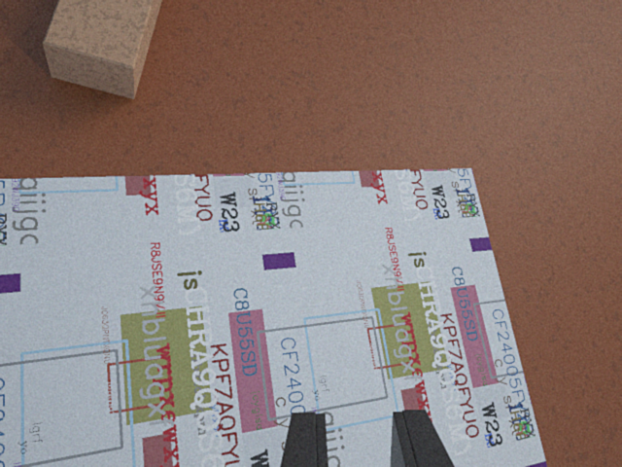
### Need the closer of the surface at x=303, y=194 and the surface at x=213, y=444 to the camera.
surface at x=213, y=444

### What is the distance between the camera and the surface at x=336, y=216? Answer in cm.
25.3

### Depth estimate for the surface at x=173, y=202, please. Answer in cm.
22.9

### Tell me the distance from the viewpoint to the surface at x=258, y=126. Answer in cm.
25.4

